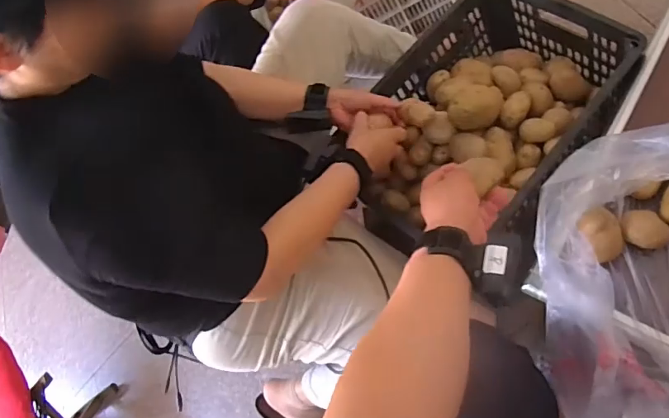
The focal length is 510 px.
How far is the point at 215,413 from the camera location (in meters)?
1.198

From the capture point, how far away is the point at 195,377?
1299 millimetres

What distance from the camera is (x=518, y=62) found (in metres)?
0.932

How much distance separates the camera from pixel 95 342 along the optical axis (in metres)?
1.546

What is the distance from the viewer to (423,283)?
43.9cm

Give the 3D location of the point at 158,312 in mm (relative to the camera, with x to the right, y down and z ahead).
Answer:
(-243, 125, 648)

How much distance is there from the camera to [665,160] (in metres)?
0.522

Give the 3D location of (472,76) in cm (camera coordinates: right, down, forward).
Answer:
(24.7, -25.5, 91.7)

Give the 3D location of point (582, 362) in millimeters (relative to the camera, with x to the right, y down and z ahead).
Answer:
(281, 176, 515)

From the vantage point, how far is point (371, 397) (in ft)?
1.138

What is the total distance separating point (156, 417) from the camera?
131.3 cm

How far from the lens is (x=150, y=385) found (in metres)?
1.343
